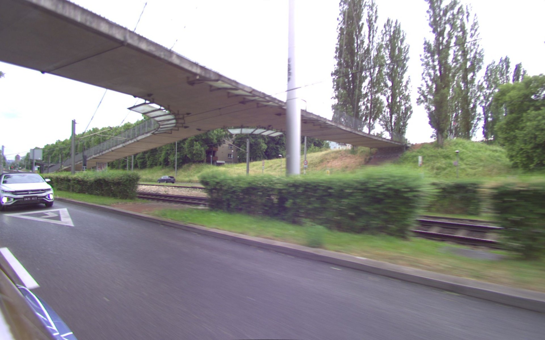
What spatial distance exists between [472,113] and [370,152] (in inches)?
783

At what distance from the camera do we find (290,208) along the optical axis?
8.12 metres

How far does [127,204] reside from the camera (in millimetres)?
12308

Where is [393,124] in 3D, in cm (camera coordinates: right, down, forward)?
(2431, -849, 5504)

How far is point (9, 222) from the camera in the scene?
8454 millimetres

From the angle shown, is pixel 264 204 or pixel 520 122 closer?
pixel 264 204

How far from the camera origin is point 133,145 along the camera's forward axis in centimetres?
2946

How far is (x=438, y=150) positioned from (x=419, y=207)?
35.8 metres

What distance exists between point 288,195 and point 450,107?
38888 mm

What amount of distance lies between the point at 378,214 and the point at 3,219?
11317 mm

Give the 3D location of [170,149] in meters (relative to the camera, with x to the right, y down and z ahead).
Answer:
(-23.65, -4.54, 68.53)

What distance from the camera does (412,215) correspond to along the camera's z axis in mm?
5626

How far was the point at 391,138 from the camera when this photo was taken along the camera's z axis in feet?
120

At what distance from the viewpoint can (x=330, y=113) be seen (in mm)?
23340

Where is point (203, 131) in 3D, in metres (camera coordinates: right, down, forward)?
(-5.57, -3.15, 24.27)

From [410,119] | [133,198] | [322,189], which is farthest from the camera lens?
[410,119]

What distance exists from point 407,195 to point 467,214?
17.5 feet

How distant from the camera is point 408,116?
56936 millimetres

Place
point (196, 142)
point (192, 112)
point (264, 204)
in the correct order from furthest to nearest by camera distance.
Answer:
point (196, 142) → point (192, 112) → point (264, 204)

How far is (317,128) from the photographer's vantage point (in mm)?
24885

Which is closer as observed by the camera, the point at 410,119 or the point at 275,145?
the point at 410,119

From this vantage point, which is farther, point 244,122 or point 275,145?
point 275,145

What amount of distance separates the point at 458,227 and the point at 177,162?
208 ft
